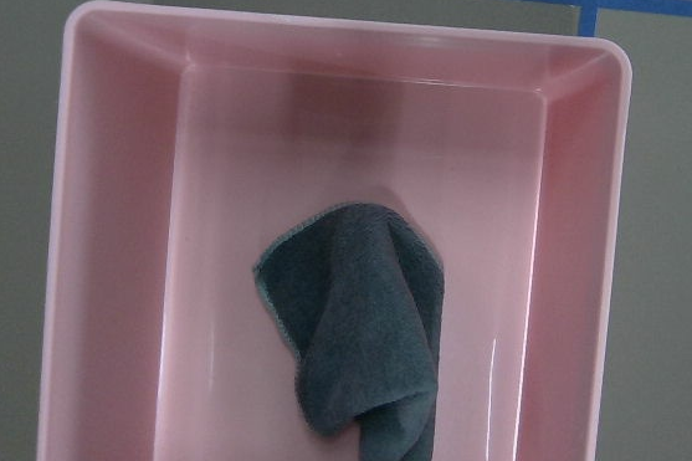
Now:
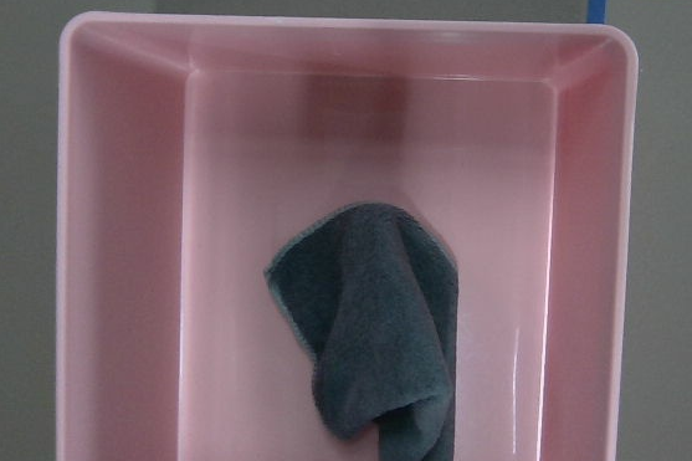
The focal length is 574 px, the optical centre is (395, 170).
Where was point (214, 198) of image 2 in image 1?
[204, 192]
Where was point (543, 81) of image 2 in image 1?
[534, 91]
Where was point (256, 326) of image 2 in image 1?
[241, 321]
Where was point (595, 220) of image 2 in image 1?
[582, 226]
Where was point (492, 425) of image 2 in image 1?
[471, 425]
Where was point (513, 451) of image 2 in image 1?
[491, 451]
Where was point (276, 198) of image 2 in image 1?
[267, 194]
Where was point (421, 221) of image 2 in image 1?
[410, 223]
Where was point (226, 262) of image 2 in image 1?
[214, 257]
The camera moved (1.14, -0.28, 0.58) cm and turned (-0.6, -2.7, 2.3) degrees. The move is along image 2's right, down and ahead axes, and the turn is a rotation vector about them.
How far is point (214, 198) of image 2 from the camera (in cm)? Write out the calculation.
In image 1: (204, 192)
Lens distortion: small
Corrected for the turn = (204, 192) rotated by (0.6, 2.7, -2.3) degrees = (235, 193)
Disparity in x = 235 − 214 = 21 px
Pixels from centre = 235 − 395 = -160 px
Depth = (focal length × move right − pixels from centre × move ahead) ÷ disparity = (574 × 1.14 − (-160) × 0.58) ÷ 21 = (654.36 − (-92.8)) ÷ 21 = 747.16 ÷ 21 = 35.6 cm
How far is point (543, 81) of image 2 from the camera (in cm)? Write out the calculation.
In image 1: (534, 91)
Lens distortion: small
Corrected for the turn = (534, 91) rotated by (0.6, 2.7, -2.3) degrees = (560, 78)
Disparity in x = 560 − 543 = 17 px
Pixels from centre = 560 − 395 = 165 px
Depth = (focal length × move right − pixels from centre × move ahead) ÷ disparity = (574 × 1.14 − 165 × 0.58) ÷ 17 = (654.36 − 95.7) ÷ 17 = 558.66 ÷ 17 = 32.9 cm
